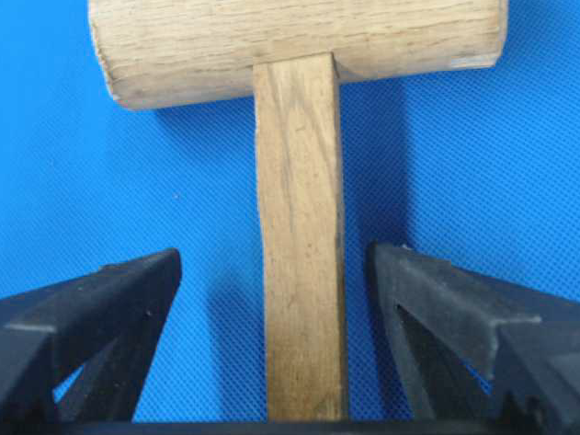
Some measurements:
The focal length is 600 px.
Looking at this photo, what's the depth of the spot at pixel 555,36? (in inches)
6 inches
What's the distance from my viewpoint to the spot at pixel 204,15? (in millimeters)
148 millimeters
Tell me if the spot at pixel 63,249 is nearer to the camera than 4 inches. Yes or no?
no
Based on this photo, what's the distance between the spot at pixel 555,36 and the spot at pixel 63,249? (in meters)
0.15 meters
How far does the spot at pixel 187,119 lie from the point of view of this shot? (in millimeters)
182 millimeters
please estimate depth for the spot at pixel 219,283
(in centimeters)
16 centimeters
